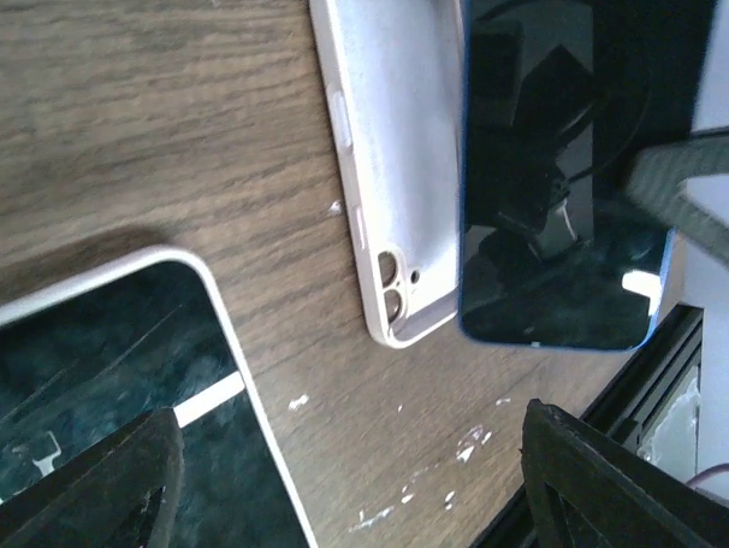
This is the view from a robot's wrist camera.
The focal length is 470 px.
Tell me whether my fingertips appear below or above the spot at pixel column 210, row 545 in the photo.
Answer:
above
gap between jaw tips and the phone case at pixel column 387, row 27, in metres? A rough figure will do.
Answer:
0.16
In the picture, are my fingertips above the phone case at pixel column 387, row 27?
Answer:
no
